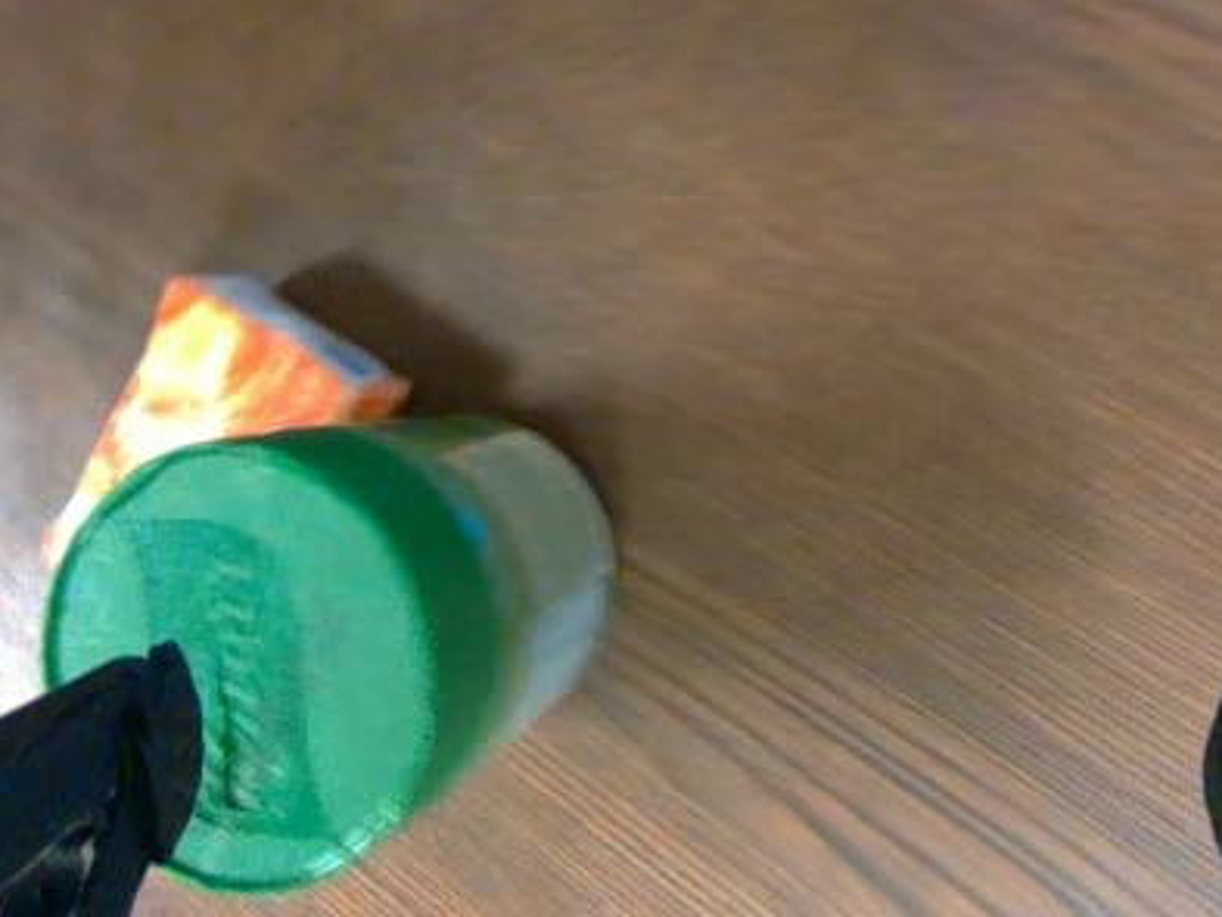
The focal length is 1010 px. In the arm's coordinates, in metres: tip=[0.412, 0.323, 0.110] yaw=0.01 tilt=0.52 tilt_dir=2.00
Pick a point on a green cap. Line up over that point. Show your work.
Green cap: pixel (284, 548)
Where the gripper would land: (811, 549)
Error right in the image ≈ -0.066 m
Error up in the image ≈ 0.009 m
Image right, in the arm's axes = (cos(yaw), sin(yaw)) = (cos(0.01), sin(0.01)) = (1.000, 0.010)
Image up, in the arm's axes = (-sin(yaw), cos(yaw)) = (-0.010, 1.000)
Move = error right · image right + error up · image up = -0.066 · (1.000, 0.010) + 0.009 · (-0.010, 1.000) = (-0.066, 0.008) m
Target = tip + move = (0.412, 0.323) + (-0.066, 0.008) = (0.346, 0.331) m
Length of the move = √((-0.066)² + 0.008²) = 0.066 m
Lined up already (within 0.02 m)? 0.066 ≥ 0.02, so no
